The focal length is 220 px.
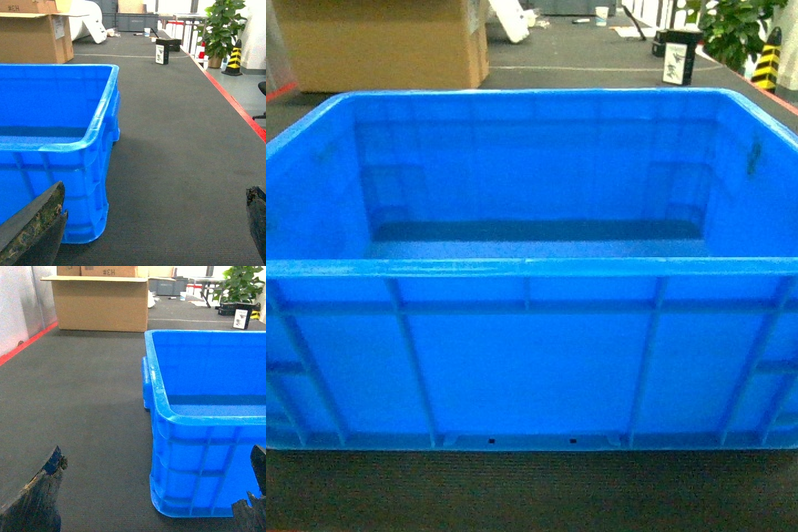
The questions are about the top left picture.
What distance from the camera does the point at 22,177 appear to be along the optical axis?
234mm

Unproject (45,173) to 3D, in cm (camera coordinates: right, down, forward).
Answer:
(-9.3, 4.3, 23.4)

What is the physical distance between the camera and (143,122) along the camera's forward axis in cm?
63.7

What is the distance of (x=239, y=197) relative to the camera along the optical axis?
0.38m

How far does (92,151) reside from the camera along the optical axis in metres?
0.24

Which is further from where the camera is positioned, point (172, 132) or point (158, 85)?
point (158, 85)

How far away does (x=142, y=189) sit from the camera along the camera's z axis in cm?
39.8

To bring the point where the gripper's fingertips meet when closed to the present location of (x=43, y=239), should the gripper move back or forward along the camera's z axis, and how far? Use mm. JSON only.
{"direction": "back", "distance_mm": 26}

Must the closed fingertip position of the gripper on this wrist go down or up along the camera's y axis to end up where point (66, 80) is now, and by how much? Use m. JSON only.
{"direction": "up", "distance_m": 0.143}

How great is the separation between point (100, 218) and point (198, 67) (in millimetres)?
1084

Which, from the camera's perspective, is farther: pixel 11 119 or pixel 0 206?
pixel 11 119

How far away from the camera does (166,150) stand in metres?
0.51

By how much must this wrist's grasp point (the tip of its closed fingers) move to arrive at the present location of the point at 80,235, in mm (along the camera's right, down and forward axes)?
(-80, 112, 192)

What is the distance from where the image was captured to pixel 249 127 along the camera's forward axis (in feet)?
2.04

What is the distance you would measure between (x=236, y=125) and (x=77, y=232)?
528 mm

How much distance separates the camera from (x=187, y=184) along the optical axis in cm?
41.1

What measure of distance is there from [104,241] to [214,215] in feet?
0.58

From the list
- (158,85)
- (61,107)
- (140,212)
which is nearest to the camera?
(140,212)

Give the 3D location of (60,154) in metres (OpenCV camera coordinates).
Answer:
(-0.073, 0.022, 0.223)

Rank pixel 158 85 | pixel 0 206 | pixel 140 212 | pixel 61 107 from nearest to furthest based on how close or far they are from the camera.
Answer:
pixel 0 206 → pixel 140 212 → pixel 61 107 → pixel 158 85

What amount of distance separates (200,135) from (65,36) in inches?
39.44

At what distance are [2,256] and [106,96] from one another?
0.29 m

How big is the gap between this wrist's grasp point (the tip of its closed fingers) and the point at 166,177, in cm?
33.7

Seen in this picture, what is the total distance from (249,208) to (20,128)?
0.58m

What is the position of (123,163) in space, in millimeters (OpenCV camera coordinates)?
(-19, 64, 466)

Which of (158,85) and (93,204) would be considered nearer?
(93,204)

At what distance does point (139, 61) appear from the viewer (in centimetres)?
131.6
